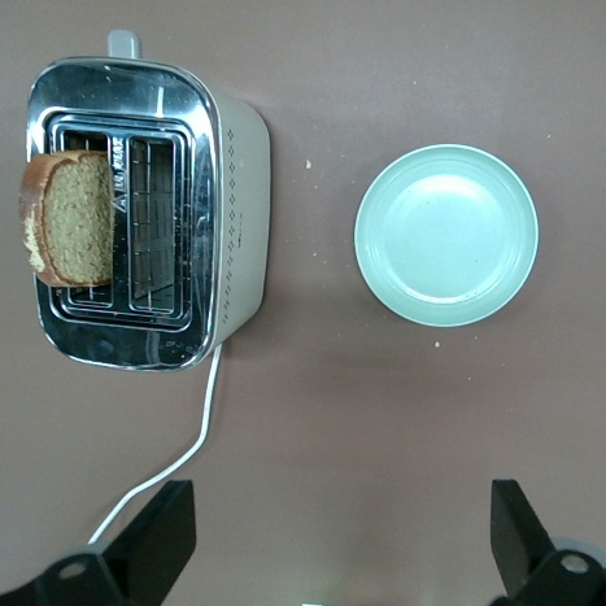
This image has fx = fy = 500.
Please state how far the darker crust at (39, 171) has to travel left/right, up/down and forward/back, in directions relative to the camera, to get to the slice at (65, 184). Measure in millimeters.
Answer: Right 9 mm, down 6 mm and forward 15 mm.
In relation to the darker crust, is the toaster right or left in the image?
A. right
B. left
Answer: A.
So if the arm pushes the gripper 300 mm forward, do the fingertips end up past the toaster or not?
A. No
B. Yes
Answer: B.
